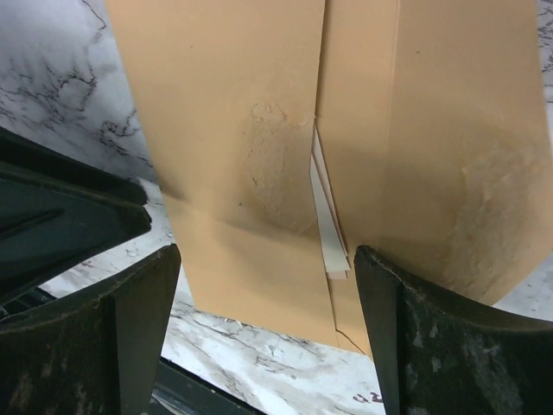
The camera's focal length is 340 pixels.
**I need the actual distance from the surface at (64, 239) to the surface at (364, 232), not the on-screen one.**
0.127 m

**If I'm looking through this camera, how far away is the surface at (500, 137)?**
0.107 m

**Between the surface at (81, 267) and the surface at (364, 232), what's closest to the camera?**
the surface at (364, 232)

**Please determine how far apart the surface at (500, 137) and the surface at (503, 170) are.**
0.012 m

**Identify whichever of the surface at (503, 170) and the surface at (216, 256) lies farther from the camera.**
the surface at (216, 256)

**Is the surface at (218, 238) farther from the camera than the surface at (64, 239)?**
yes

